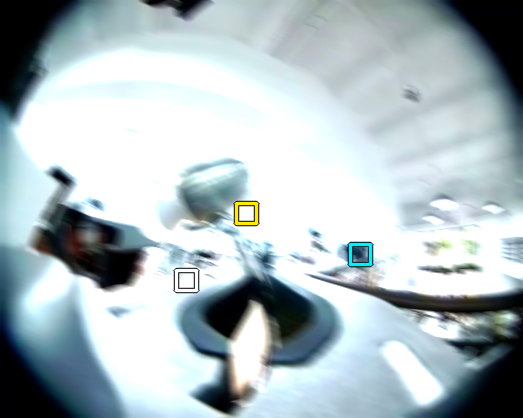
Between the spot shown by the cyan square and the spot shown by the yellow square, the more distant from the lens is the spot shown by the yellow square.
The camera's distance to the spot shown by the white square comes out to 2.48 m.
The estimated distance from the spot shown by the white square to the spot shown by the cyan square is 4.58 m.
